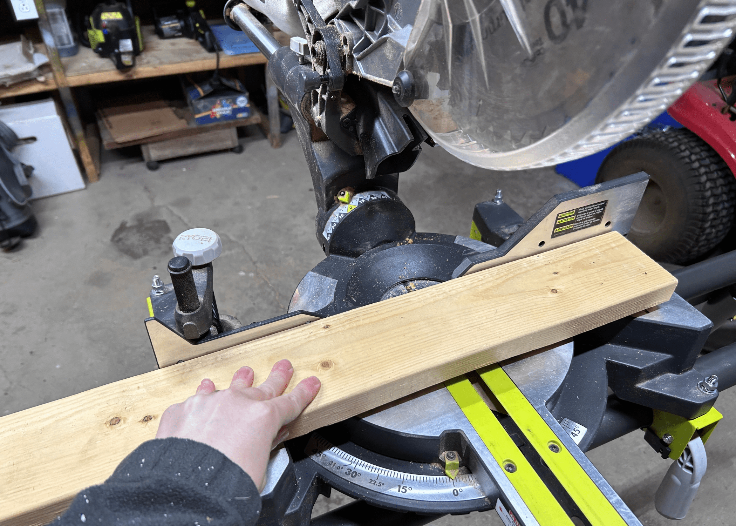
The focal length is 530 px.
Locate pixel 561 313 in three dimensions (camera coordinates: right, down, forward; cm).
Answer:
(32, 8, 86)

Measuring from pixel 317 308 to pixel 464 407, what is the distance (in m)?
0.34

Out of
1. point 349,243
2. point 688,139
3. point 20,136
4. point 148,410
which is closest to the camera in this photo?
point 148,410

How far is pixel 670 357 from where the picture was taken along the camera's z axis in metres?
0.94

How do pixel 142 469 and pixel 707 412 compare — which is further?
pixel 707 412

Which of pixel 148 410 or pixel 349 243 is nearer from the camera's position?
pixel 148 410

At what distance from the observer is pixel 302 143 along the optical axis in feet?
3.82

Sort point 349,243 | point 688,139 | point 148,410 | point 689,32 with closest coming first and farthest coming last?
1. point 689,32
2. point 148,410
3. point 349,243
4. point 688,139

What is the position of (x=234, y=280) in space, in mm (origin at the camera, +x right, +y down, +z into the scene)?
(-602, 78, 2365)

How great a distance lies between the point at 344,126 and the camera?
1.00m

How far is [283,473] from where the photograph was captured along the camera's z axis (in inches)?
27.1

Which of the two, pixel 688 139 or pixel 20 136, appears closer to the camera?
pixel 688 139

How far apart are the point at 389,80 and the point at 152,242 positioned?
6.66ft

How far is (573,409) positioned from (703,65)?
594mm

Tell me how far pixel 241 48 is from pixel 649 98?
2.65 metres

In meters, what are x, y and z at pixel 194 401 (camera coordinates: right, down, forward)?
(-0.22, 0.18, 0.67)

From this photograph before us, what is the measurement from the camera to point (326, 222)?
112cm

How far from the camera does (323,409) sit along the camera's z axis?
726 mm

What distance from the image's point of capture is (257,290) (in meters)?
2.34

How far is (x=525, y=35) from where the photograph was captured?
1.80ft

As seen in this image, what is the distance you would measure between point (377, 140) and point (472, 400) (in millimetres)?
488

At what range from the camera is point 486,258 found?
967 mm

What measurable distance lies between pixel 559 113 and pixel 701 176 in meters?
1.75
